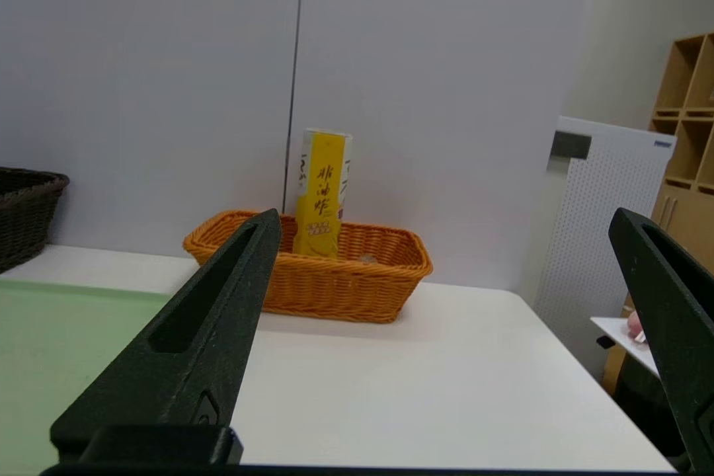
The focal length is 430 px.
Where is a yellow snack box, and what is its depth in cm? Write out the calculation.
Pixel: (325, 149)
Opposite edges: (299, 190), (344, 196)
Span in the image = sqrt((344 - 299)^2 + (196 - 190)^2) = 45 px
True span ≈ 5.6 cm
Depth = focal length * true span / span in the image = 430 * 5.6 / 45 = 53.5 cm
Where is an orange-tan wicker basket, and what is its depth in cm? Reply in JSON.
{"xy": [340, 288], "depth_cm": 51.2}
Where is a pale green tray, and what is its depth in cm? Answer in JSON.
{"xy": [57, 328], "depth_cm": 41.9}
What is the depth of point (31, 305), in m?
0.450
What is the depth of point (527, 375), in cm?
47.6
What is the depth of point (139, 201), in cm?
63.2
